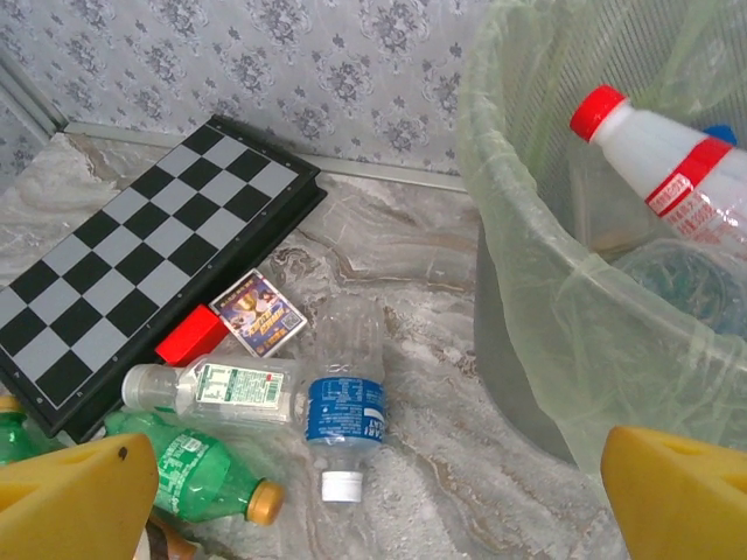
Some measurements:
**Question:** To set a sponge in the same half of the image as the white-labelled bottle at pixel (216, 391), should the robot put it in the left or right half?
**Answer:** left

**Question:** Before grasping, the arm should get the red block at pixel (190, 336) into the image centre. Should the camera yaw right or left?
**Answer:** left

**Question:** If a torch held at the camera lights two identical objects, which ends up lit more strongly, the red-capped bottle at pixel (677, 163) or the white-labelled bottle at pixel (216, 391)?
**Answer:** the red-capped bottle

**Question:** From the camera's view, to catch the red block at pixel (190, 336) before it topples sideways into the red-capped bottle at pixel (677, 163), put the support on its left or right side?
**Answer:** right

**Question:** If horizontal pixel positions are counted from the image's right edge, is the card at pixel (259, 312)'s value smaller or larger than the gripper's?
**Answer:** larger

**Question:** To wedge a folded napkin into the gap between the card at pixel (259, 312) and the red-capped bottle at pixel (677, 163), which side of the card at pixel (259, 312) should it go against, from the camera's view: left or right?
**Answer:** right

